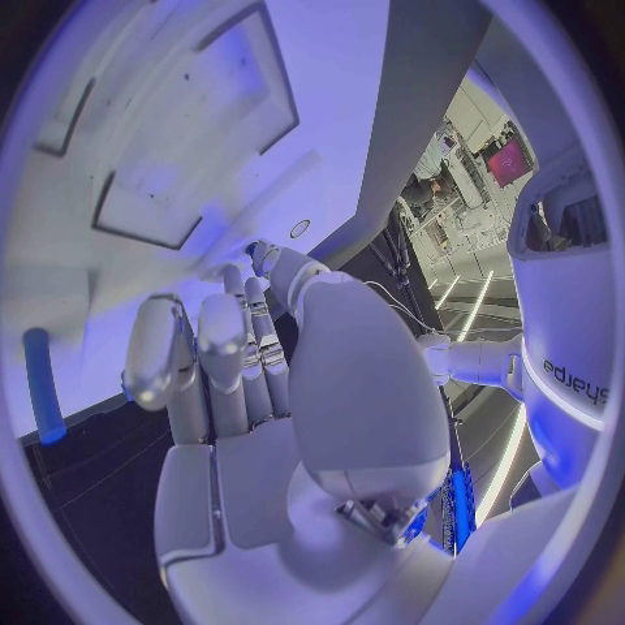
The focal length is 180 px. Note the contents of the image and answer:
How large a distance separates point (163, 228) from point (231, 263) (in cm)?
8.3

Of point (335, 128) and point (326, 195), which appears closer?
point (335, 128)

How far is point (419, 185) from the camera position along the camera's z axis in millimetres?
1524

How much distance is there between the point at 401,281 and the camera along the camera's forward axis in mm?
626

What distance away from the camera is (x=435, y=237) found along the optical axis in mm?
2754

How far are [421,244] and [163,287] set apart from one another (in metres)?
4.178

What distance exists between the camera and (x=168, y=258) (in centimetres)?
8.3

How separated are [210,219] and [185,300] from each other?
73mm

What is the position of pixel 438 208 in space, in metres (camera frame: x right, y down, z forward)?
(2.404, -1.517, 2.460)

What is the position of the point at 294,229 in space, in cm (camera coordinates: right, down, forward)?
(-1.1, -6.3, 16.0)

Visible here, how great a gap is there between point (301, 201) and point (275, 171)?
4.6cm

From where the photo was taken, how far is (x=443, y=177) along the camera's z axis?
1.375 meters

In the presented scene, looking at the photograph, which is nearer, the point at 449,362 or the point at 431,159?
the point at 449,362

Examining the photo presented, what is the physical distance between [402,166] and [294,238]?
0.182 metres

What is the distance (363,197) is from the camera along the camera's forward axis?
20.4 cm

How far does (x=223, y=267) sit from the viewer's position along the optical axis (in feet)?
0.426

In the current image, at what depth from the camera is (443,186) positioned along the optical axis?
4.629ft

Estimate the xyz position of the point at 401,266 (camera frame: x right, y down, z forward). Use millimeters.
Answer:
(373, -146, 620)

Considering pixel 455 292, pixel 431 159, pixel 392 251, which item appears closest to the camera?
pixel 392 251

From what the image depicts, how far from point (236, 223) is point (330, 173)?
0.077m

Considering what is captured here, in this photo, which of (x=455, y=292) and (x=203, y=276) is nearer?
(x=203, y=276)

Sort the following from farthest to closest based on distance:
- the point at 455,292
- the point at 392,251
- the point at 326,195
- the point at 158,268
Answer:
the point at 455,292, the point at 392,251, the point at 326,195, the point at 158,268

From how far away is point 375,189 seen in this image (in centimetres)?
20.6
